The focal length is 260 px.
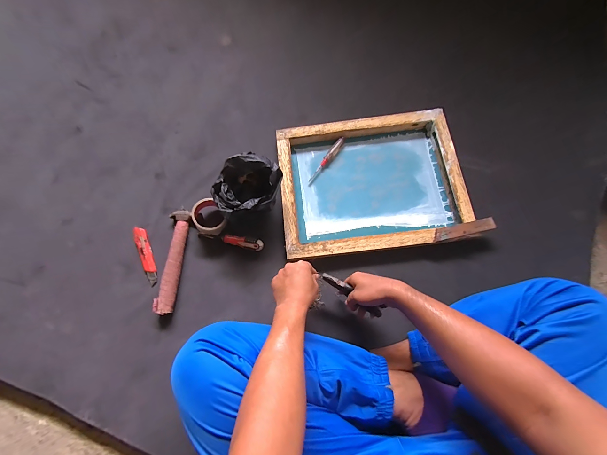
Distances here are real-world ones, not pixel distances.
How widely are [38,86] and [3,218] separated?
43.1cm

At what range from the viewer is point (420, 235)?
0.64 meters

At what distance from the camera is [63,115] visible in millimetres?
792

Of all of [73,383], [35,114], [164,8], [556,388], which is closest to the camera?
[556,388]

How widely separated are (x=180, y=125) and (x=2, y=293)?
60.6 cm

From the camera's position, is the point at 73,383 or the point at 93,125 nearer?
the point at 73,383

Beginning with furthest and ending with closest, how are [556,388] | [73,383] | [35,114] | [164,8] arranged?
1. [164,8]
2. [35,114]
3. [73,383]
4. [556,388]

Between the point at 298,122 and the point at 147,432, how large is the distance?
86.2cm

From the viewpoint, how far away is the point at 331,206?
2.340 feet

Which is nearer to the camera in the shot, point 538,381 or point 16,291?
point 538,381

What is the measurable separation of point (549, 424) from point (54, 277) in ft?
3.17

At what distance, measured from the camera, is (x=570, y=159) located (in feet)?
2.28

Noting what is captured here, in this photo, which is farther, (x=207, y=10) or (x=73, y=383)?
(x=207, y=10)

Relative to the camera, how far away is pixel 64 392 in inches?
23.25

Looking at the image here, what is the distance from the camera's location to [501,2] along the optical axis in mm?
954

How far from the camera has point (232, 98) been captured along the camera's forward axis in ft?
2.66

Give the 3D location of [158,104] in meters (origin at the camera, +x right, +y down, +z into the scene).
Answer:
(-0.444, -0.377, 0.808)

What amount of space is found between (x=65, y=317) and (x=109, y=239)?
0.20 metres

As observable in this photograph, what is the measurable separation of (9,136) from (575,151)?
1550mm

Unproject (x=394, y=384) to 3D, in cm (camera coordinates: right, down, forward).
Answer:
(17.3, 29.7, 50.0)

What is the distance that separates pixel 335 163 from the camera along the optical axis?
74.6cm

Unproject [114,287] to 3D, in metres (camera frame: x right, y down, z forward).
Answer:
(-0.470, 0.150, 0.654)

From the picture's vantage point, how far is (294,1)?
3.032 ft
